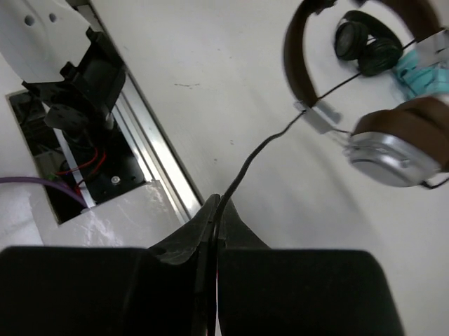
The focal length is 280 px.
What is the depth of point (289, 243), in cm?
37.8
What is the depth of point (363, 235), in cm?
40.5
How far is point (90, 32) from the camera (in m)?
0.252
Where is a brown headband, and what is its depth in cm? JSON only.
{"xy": [417, 13], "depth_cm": 25.3}
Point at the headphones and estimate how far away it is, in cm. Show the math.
Position in the image: (377, 55)
Edge pixels: (338, 26), (395, 64)
Span in the image = √((395 − 338)² + (64 − 26)²) = 69 px
Physical span ≈ 13.4 cm
Depth = focal length × physical span / span in the image = 280 × 13.4 / 69 = 54.4 cm
